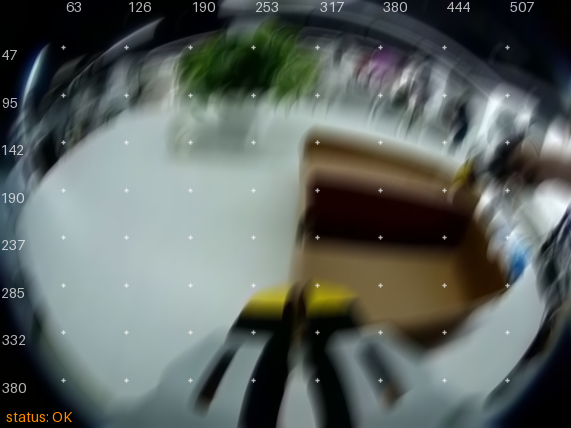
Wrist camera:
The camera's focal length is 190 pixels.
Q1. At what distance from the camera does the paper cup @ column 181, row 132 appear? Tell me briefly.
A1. Close to 37.3 centimeters.

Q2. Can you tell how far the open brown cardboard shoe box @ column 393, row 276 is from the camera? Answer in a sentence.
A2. I'd estimate 20.9 centimeters.

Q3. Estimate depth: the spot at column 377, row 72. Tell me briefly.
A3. About 242.3 centimeters from the camera.

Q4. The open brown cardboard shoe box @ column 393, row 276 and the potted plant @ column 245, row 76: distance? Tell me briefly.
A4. About 46.1 centimeters.

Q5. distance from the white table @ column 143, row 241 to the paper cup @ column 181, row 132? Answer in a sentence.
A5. It's about 28.6 centimeters.

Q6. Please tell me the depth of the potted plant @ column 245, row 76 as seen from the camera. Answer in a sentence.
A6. The camera is 33.5 centimeters from the potted plant @ column 245, row 76.

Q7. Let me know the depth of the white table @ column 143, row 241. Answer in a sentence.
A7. The camera is 20.9 centimeters from the white table @ column 143, row 241.

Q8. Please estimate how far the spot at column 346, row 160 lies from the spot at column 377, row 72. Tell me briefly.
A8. 334.1 centimeters

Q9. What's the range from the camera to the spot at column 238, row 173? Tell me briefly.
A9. 35.5 centimeters or so.

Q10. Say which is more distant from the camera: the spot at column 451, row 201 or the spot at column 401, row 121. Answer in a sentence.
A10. The spot at column 401, row 121 is deeper.

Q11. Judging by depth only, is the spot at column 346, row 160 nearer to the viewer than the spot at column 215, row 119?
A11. Yes.

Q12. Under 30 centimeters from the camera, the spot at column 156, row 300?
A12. Yes.

